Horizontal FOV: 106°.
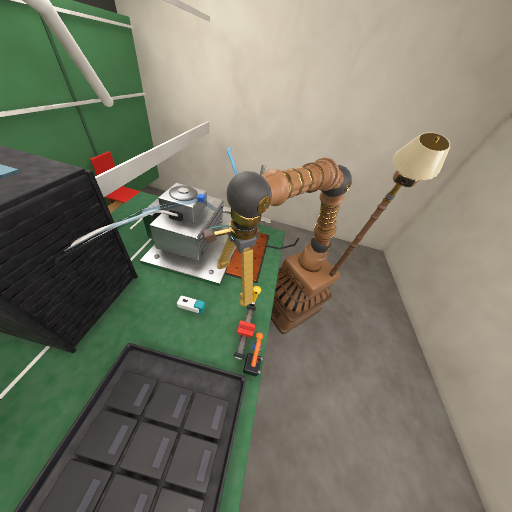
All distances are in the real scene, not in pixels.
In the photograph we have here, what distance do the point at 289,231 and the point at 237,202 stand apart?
2754mm

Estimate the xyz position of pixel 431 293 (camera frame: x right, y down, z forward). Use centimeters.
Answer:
(193.3, 41.3, 211.1)

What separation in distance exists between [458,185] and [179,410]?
3.243 metres

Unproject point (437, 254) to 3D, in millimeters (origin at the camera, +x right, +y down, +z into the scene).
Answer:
(2055, -17, 2170)

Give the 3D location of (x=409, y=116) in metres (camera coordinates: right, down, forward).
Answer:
(1.588, -1.443, 1.982)

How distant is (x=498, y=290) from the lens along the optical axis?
1549mm

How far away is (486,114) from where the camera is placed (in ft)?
6.103

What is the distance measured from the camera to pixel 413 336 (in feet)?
7.004

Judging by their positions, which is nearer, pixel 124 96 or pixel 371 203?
pixel 124 96

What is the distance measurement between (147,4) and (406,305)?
422.9 cm

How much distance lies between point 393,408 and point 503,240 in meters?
1.687

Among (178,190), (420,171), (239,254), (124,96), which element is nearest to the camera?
(420,171)

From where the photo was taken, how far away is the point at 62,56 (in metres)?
1.403

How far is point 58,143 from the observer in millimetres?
1527

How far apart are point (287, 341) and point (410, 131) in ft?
8.408

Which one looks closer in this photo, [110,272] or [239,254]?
[110,272]

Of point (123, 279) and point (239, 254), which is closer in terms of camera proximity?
point (123, 279)

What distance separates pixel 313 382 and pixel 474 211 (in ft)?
7.489

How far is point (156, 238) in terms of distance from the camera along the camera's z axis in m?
1.186

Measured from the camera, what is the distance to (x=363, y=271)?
272.4cm

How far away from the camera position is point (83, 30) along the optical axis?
4.867ft

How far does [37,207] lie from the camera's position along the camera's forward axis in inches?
22.26

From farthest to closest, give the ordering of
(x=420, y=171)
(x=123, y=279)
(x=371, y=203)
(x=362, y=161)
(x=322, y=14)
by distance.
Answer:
1. (x=371, y=203)
2. (x=362, y=161)
3. (x=322, y=14)
4. (x=123, y=279)
5. (x=420, y=171)
